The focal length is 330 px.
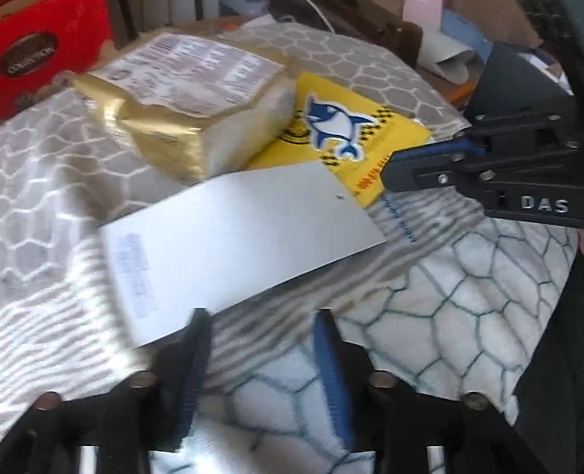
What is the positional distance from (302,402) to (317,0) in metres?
0.703

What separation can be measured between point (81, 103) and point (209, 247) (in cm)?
19.8

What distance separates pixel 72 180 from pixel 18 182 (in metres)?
0.062

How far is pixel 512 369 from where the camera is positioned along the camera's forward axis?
133 millimetres

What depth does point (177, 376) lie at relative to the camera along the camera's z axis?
0.262 ft

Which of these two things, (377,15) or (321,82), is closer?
(321,82)

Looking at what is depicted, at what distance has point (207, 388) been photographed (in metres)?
0.122

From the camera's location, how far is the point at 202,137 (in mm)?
145

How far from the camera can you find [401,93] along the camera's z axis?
0.876ft

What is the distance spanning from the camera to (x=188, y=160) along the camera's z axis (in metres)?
0.155

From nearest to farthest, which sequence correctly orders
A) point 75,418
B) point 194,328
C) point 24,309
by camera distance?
point 75,418, point 194,328, point 24,309

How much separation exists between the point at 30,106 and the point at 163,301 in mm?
574

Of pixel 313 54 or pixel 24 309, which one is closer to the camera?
pixel 24 309

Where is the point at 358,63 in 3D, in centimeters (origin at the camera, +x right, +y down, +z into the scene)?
(7.1, -17.4, 29.2)

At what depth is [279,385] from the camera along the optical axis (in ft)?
0.414

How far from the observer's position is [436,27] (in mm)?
736

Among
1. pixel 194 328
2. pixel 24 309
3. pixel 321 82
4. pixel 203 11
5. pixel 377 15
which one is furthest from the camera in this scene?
pixel 203 11

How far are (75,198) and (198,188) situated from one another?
0.246 ft

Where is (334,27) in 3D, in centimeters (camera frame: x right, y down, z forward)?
(9.2, -40.6, 53.9)

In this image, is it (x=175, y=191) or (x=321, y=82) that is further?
(x=321, y=82)

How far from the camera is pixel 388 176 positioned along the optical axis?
0.179 metres

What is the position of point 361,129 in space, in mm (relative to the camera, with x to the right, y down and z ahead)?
(50, -74, 216)

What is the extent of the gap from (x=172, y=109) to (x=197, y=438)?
0.514 ft
